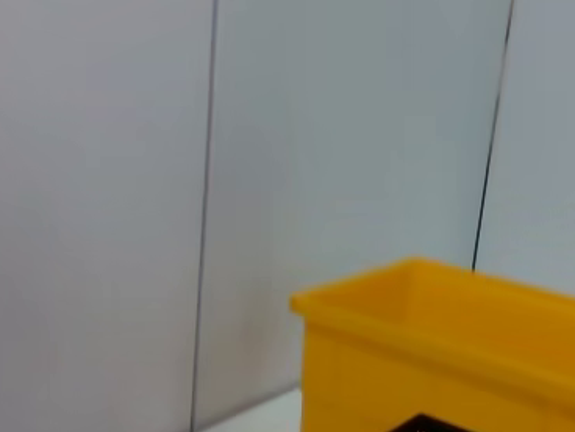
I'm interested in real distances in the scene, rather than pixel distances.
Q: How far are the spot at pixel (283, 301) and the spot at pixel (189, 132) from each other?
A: About 17.0 cm
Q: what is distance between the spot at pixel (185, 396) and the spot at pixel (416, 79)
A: About 33.2 cm
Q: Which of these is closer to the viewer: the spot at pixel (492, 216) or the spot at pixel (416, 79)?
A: The spot at pixel (416, 79)
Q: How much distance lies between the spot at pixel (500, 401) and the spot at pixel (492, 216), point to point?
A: About 48.7 cm
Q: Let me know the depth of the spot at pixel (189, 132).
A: About 58.5 cm
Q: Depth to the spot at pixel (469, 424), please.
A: About 48.2 cm
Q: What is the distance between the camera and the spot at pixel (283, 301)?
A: About 69.8 cm
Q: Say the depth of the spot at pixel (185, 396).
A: About 62.7 cm
